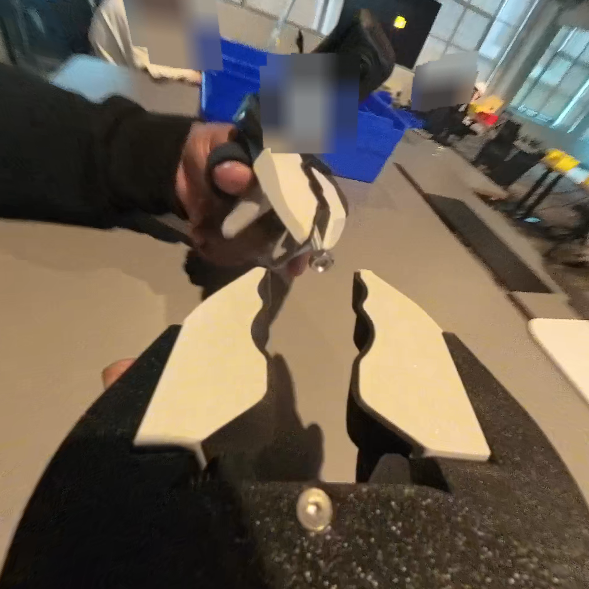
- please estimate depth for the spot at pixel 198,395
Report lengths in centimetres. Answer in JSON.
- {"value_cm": 7.2}
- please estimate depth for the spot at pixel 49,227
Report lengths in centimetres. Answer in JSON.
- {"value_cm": 26.9}
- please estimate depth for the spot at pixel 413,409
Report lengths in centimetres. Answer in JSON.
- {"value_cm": 6.7}
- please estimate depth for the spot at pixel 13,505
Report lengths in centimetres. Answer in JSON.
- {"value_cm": 14.9}
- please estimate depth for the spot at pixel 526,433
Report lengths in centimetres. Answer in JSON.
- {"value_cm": 6.1}
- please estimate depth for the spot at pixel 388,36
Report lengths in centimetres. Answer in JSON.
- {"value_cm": 437.6}
